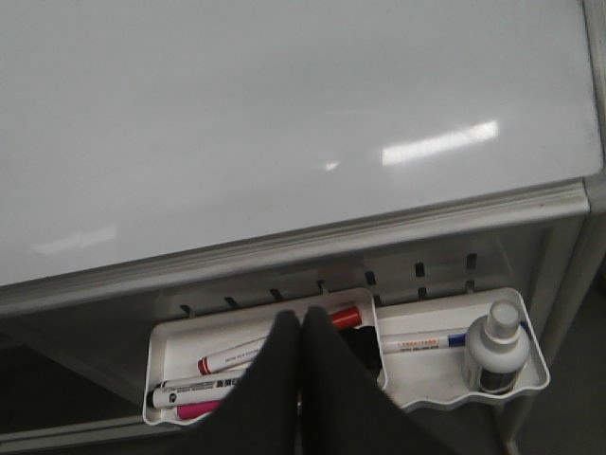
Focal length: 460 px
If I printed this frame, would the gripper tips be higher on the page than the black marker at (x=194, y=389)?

yes

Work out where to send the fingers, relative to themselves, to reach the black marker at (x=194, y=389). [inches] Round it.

left 4 inches / down 8 inches / forward 8 inches

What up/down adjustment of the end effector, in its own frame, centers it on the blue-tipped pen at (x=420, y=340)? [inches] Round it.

down 6 inches

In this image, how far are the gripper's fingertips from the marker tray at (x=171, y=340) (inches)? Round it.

~13 inches

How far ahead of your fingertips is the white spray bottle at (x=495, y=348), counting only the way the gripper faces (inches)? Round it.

~6 inches

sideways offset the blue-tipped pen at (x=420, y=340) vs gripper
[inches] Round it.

right 4 inches

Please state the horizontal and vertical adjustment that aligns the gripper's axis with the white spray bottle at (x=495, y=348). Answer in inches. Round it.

right 5 inches / down 4 inches

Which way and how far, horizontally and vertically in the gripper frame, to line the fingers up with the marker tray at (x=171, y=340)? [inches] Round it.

left 5 inches / down 7 inches

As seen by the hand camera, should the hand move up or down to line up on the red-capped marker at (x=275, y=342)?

up

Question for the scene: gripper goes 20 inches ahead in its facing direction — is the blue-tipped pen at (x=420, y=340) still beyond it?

no

